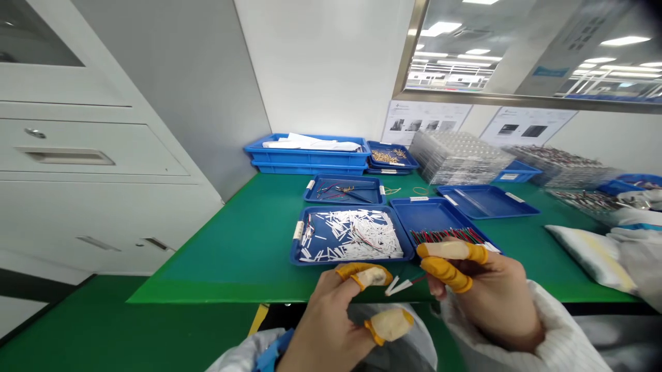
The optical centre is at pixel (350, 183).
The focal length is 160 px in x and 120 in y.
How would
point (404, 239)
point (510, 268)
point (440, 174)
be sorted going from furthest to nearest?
1. point (440, 174)
2. point (404, 239)
3. point (510, 268)

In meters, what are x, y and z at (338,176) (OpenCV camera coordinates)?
(-0.038, -0.030, 0.538)

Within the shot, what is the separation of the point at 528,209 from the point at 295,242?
593 millimetres

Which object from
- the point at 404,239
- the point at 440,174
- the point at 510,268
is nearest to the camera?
the point at 510,268

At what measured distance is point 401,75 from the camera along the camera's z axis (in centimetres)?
52.4

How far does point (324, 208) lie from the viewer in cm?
39.6

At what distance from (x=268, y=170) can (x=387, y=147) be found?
1.539 ft

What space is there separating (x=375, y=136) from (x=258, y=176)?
493mm

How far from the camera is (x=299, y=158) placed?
49.6cm

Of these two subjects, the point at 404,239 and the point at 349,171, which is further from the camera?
the point at 349,171

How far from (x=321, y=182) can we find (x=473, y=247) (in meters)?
0.432

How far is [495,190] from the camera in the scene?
53.6 centimetres

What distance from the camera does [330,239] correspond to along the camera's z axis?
33.0cm

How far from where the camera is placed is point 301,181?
49.7 cm

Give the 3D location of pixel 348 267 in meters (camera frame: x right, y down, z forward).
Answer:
(-0.001, 0.119, 0.174)

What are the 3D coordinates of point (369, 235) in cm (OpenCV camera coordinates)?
(4.0, 14.4, 33.7)

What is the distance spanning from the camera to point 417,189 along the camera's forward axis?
1.695 feet

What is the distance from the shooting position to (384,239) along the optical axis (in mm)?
334

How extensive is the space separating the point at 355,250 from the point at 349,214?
0.113 meters

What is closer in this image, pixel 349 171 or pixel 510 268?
pixel 510 268

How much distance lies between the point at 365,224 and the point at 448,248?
0.771ft

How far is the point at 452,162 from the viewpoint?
0.484 metres
